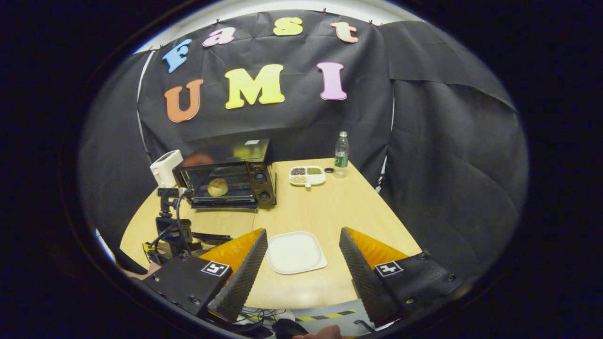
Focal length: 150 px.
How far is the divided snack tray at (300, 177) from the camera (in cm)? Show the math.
Real size ≈ 15.0 cm
Opposite edges: (289, 176), (324, 176)
Apparent size = 324 - 289 = 35 px
Distance = focal length × real size / apparent size = 150 × 15.0 / 35 = 64.3 cm
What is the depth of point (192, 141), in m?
0.770
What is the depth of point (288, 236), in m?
0.383
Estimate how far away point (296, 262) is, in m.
0.306
